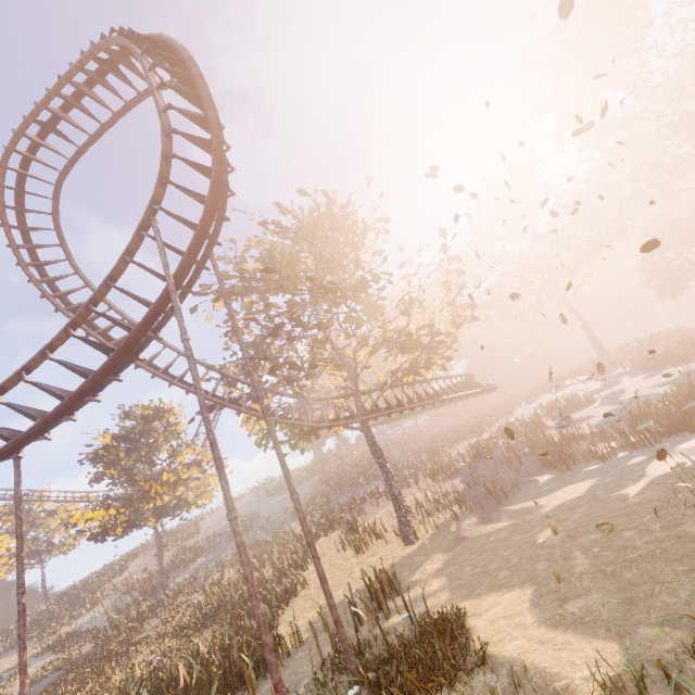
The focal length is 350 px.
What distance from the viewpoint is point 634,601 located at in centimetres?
570

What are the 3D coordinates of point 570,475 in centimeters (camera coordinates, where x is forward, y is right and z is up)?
(1630, 1047, -598)

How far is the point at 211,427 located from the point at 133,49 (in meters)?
12.0

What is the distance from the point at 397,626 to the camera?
9070 millimetres

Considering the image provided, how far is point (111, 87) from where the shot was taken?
14.9m

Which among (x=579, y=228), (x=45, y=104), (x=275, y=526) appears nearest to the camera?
(x=45, y=104)

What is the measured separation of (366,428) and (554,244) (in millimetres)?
33489

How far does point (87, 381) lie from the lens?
9812 mm

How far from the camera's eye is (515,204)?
1699 inches

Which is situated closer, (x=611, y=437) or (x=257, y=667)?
(x=257, y=667)

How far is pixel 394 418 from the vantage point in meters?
41.0

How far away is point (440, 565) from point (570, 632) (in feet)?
26.3

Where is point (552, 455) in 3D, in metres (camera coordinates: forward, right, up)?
(18.25, 10.75, -5.67)

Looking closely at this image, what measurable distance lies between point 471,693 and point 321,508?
98.0 ft

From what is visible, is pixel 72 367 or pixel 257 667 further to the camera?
pixel 257 667

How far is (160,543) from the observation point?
2962cm

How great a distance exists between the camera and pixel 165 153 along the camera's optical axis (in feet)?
31.7

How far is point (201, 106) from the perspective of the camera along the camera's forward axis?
35.7 feet

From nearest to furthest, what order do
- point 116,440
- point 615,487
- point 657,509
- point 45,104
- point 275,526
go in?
point 657,509 < point 615,487 < point 45,104 < point 116,440 < point 275,526

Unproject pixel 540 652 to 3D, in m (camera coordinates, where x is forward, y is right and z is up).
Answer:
(5.52, 3.06, -4.83)

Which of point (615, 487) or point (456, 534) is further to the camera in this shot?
point (456, 534)

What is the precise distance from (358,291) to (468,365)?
66368mm

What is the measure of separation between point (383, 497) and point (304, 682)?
2069cm
